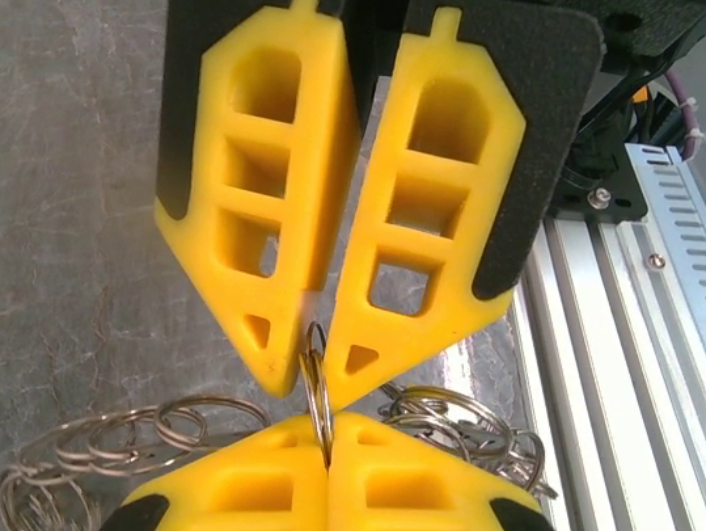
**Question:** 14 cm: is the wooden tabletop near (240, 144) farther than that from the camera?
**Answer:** I don't see the wooden tabletop anywhere in the frame.

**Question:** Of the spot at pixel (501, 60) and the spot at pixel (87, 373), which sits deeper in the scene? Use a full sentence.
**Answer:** Measured from the camera, the farther of the spot at pixel (501, 60) and the spot at pixel (87, 373) is the spot at pixel (87, 373).

